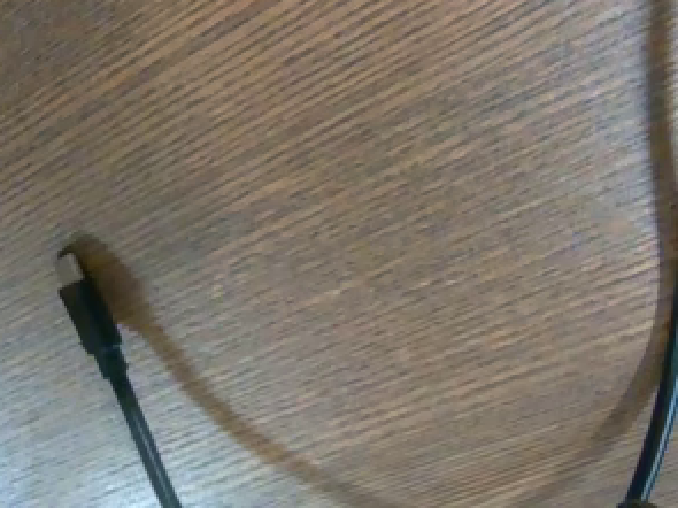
the charger @ [79, 288] to point [564, 12] dist - 0.12 metres
point [564, 12] depth from viewpoint - 0.15 metres
camera depth of point [141, 155] - 0.17 metres
the charger @ [79, 288] range from camera - 0.17 metres
Distance (point [630, 224], point [352, 122]) - 0.06 metres
point [339, 24] distance from lens - 0.15 metres
